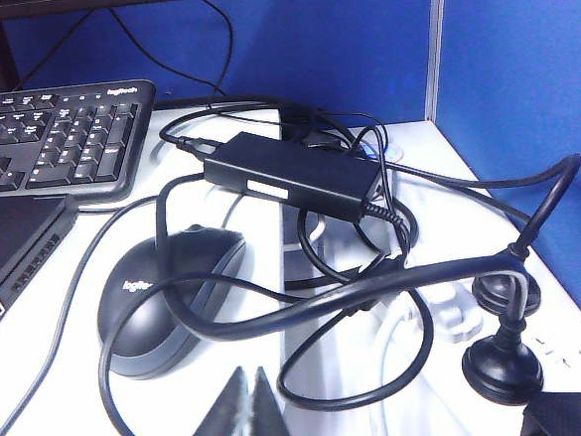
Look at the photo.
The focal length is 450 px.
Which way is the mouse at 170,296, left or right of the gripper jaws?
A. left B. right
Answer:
A
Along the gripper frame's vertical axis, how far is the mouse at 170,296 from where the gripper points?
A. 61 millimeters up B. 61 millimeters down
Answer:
B
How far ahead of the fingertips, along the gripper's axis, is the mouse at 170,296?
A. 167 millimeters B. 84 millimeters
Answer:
B
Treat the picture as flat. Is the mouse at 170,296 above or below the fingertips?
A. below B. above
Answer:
B
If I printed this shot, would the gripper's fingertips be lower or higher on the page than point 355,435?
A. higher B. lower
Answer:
A
